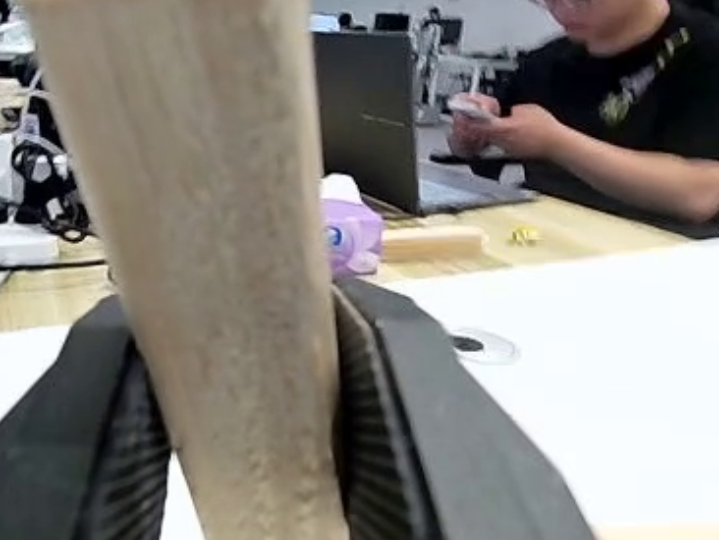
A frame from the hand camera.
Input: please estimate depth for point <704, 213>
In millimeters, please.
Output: 929 mm
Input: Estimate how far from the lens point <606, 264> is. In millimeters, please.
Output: 600 mm
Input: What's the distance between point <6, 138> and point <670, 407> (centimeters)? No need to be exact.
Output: 61 cm
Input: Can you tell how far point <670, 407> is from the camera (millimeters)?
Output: 391 mm
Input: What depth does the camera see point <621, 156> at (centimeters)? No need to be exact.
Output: 94 cm
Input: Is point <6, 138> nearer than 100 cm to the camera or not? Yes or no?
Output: yes
